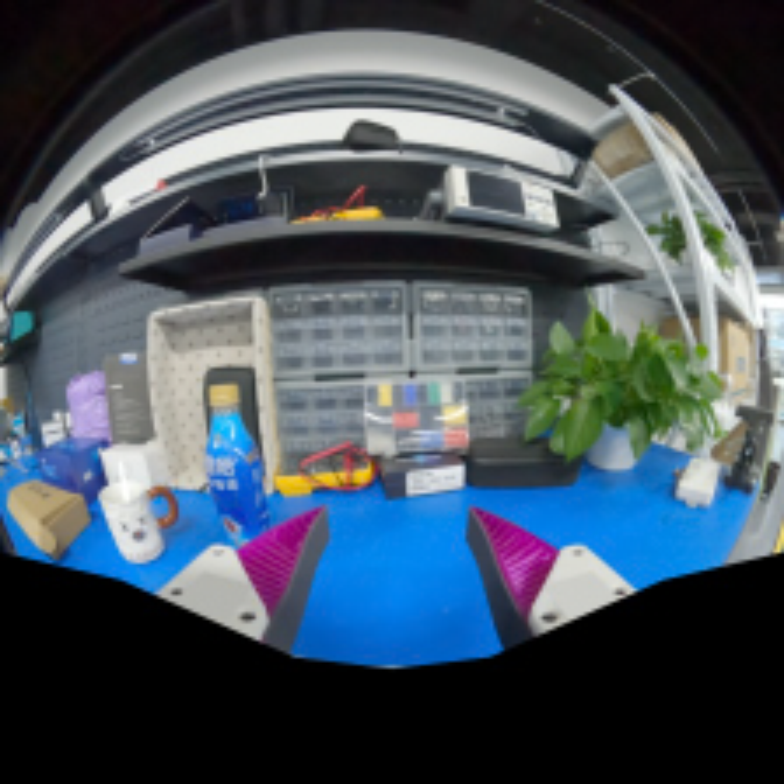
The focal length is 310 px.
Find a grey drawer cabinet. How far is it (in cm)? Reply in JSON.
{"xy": [397, 344], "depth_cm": 59.8}
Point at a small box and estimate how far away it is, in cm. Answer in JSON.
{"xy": [418, 428], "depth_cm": 56.2}
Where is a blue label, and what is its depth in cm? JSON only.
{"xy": [232, 467], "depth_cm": 24.4}
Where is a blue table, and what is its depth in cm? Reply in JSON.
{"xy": [393, 561], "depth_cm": 31.9}
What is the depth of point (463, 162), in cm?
51.5
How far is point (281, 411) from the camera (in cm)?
58.3
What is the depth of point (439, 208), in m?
0.47
